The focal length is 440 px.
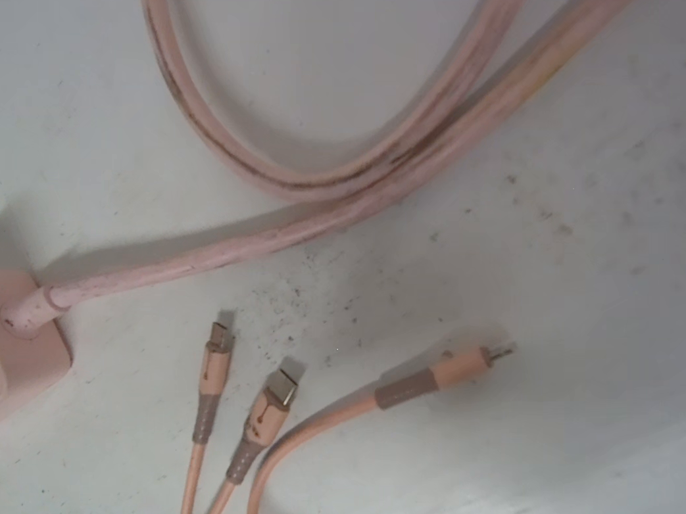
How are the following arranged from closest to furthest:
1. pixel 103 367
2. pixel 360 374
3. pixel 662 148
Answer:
pixel 662 148 < pixel 360 374 < pixel 103 367

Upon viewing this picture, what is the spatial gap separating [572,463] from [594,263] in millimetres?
48

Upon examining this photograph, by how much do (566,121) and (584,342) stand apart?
1.97 inches

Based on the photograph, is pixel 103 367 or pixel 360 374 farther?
pixel 103 367

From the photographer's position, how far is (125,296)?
0.149 metres

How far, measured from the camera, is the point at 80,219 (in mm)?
153

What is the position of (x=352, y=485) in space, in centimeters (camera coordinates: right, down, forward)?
(0.3, 6.5, 12.9)

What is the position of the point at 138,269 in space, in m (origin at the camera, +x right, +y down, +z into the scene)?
(-0.066, 0.004, 0.139)

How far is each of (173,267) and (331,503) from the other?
0.085 m

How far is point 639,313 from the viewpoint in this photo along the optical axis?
10.9 centimetres

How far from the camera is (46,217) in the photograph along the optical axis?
15.7cm

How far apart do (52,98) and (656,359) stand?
196mm

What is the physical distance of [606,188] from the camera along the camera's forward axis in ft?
0.363

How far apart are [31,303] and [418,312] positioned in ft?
0.407

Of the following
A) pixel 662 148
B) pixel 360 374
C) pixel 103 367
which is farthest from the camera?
pixel 103 367

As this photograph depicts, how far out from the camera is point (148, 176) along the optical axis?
0.145 m

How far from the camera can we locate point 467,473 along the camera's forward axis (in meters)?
0.120

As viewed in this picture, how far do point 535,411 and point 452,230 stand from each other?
0.161 ft

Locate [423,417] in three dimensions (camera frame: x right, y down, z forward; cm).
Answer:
(2.3, 4.3, 12.3)

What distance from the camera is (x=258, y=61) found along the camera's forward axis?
5.24 inches

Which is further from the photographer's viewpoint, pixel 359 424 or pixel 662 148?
pixel 359 424

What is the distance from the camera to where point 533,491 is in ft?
0.381
